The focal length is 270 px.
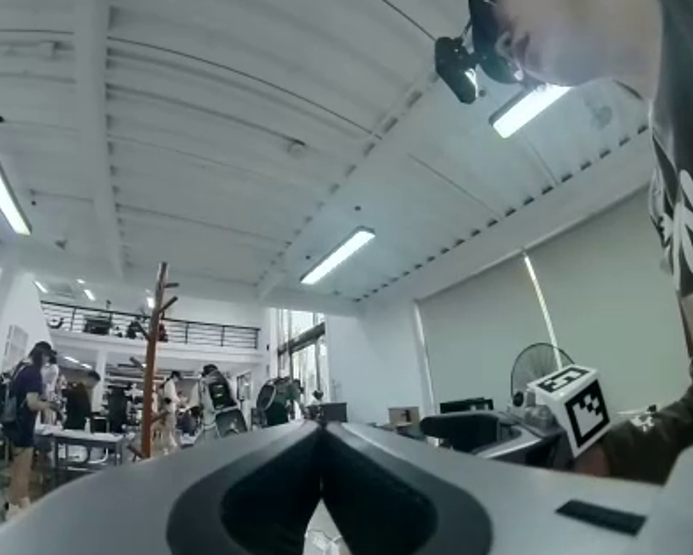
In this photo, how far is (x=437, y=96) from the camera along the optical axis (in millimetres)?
1583

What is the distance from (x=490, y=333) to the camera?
10.452 ft

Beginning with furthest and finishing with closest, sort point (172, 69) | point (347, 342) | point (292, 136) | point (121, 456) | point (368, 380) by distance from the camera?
point (347, 342)
point (368, 380)
point (121, 456)
point (292, 136)
point (172, 69)

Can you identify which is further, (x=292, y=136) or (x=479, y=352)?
(x=479, y=352)

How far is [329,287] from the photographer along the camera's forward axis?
14.059 feet

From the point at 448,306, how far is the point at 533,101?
286.4cm

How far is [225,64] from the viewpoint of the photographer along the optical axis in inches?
48.60

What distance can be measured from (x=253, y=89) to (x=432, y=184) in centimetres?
171.8

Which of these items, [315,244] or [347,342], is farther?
[347,342]

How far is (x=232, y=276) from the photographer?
11.839ft

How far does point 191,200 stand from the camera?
2170 millimetres

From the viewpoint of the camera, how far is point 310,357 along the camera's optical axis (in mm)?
5252

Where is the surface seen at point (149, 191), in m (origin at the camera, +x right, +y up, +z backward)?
(-1.731, 0.798, -1.961)

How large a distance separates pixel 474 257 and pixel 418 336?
4.659 ft

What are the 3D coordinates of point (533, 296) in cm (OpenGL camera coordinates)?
(220.5, -19.3, -286.4)

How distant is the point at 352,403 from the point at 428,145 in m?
4.353

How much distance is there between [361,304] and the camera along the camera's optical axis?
16.067 ft

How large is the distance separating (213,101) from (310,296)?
10.826ft

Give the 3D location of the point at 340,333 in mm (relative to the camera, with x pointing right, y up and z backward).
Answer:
(-114, -1112, -5246)

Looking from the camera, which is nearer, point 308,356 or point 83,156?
point 83,156

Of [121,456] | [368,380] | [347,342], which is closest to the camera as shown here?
[121,456]

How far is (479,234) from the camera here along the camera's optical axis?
3.286 meters

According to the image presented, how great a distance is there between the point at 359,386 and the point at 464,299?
2.398 metres
